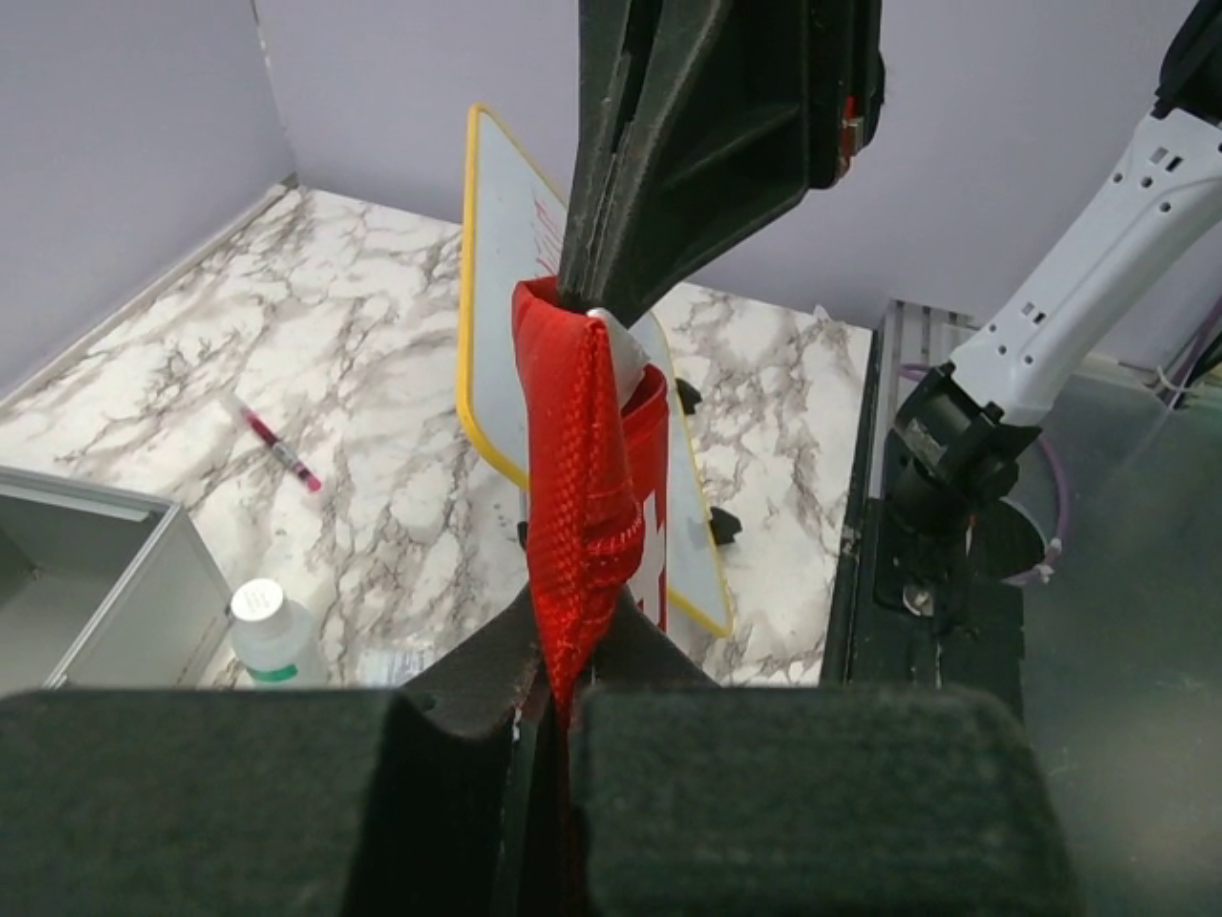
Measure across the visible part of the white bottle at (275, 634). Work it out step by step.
Real span ≈ 4.7 cm
Edge pixels: (231, 634), (316, 634)
Apparent span = 316 - 231 = 85 px
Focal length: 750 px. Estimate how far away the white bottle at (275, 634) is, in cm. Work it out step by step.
Distance = focal length · real span / apparent span = 750 · 4.7 / 85 = 41.5 cm
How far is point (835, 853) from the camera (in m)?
0.029
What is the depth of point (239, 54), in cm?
80.7
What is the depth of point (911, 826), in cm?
3.0
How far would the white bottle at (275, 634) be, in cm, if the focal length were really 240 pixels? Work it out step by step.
Distance = focal length · real span / apparent span = 240 · 4.7 / 85 = 13.3 cm
